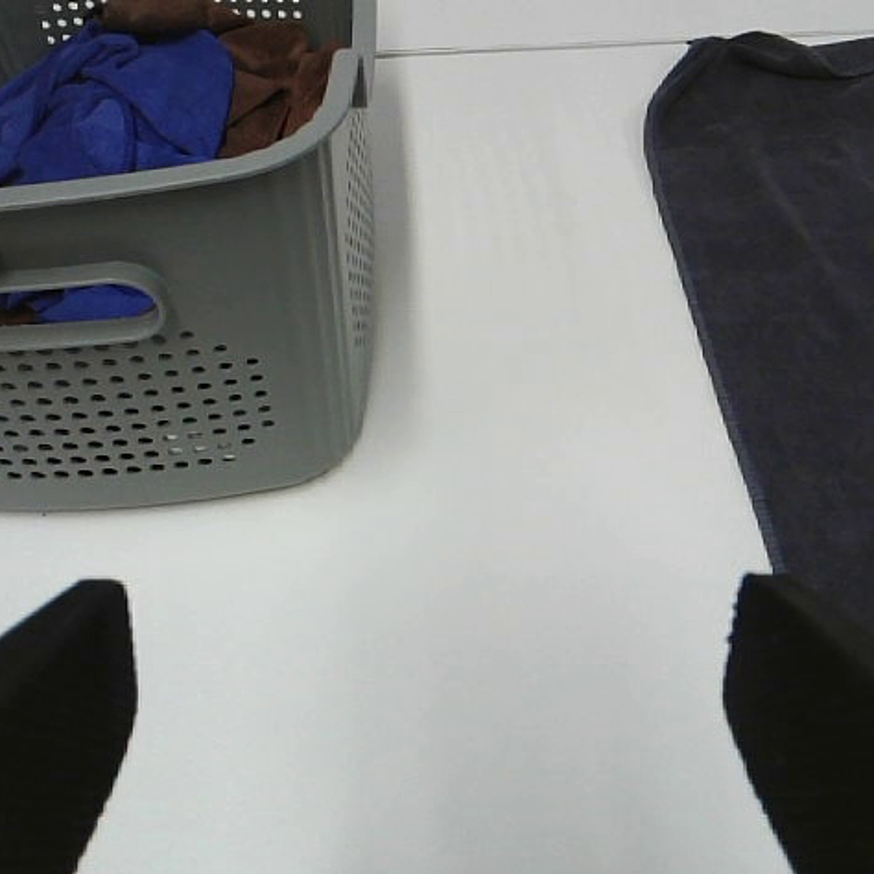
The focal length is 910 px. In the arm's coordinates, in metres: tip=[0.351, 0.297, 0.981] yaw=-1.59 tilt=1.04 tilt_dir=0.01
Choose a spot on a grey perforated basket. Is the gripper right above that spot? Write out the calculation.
Grey perforated basket: pixel (196, 353)
Spot straight below the gripper: below the picture
Gap right in the picture ≈ -0.092 m
Gap up in the picture ≈ 0.182 m
Picture right, in the arm's axes = (cos(yaw), sin(yaw)) = (cos(-1.59), sin(-1.59)) = (-0.019, -1.000)
Picture up, in the arm's axes = (-sin(yaw), cos(yaw)) = (1.000, -0.019)
Move = gap right × picture right + gap up × picture up = -0.092 × (-0.019, -1.000) + 0.182 × (1.000, -0.019) = (0.184, 0.089) m
Goal = tip + move = (0.351, 0.297) + (0.184, 0.089) = (0.535, 0.386) m
Distance to move = √(0.184² + 0.089²) = 0.204 m
Lined up (within 0.02 m)? 0.204 ≥ 0.02, so no
